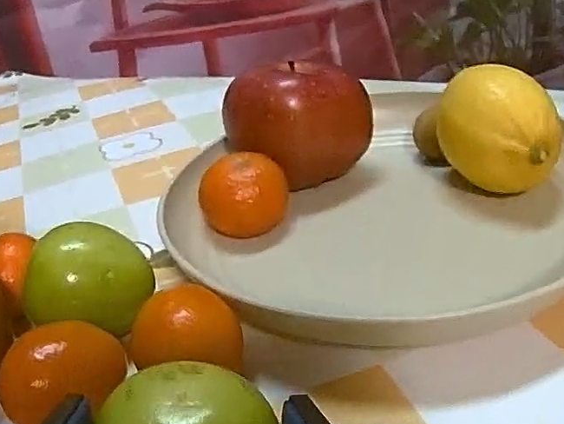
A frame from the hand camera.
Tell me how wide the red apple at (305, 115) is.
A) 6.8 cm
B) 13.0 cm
A) 6.8 cm
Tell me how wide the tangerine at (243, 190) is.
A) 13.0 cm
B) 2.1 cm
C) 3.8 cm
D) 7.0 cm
C) 3.8 cm
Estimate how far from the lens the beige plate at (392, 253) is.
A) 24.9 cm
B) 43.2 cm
A) 24.9 cm
